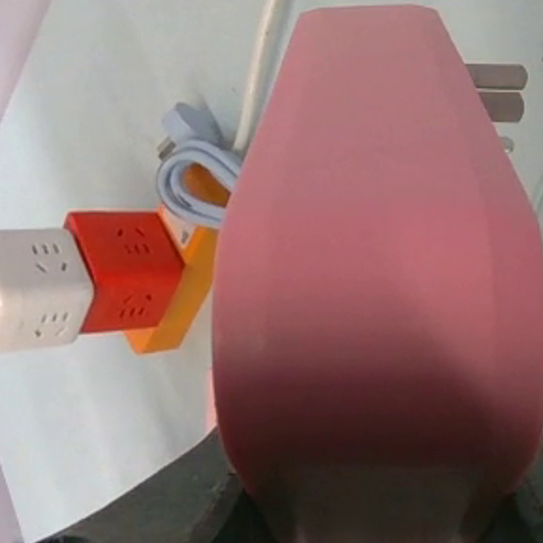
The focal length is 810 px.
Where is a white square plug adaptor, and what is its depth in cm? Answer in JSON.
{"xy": [25, 282], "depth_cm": 45.9}
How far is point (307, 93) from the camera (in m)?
0.107
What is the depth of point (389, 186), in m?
0.087
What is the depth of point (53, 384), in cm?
79.1
